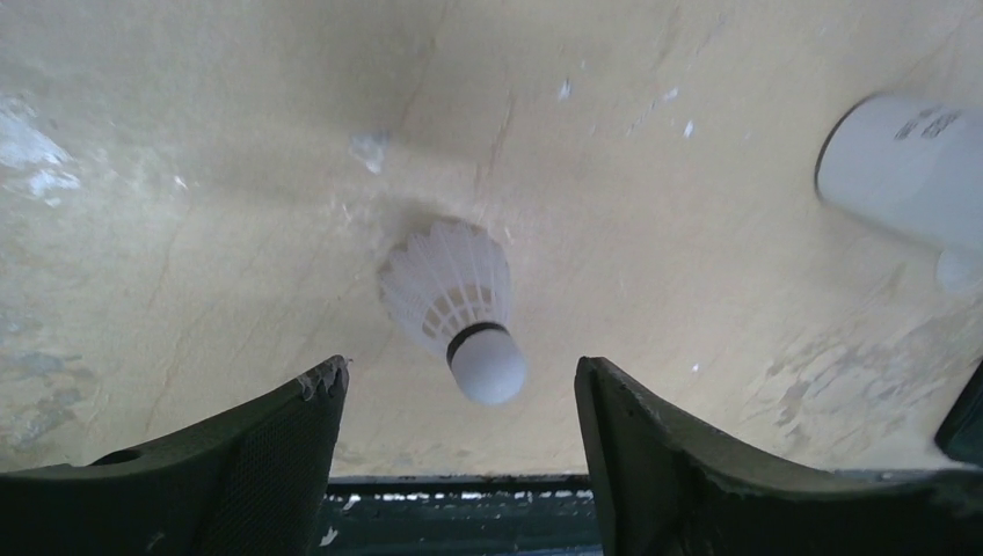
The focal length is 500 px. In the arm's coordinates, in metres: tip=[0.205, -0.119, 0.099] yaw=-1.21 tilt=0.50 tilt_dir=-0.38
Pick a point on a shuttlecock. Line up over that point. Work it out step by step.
Shuttlecock: at (458, 301)
Going straight down, the gripper lands at: (423, 274)
Gap right in the image ~ 0.010 m
Gap up in the image ~ -0.006 m
Image right, in the arm's axes = (cos(yaw), sin(yaw)) = (cos(-1.21), sin(-1.21)) = (0.353, -0.936)
Image up, in the arm's axes = (-sin(yaw), cos(yaw)) = (0.936, 0.353)
Move = gap right * image right + gap up * image up = 0.010 * (0.353, -0.936) + (-0.006) * (0.936, 0.353) = (-0.002, -0.011) m
Target = tip + move = (0.205, -0.119) + (-0.002, -0.011) = (0.203, -0.130) m
Distance to move = sqrt((-0.002)**2 + (-0.011)**2) = 0.011 m
Lined up already (within 0.02 m)? 0.011 < 0.02, so yes
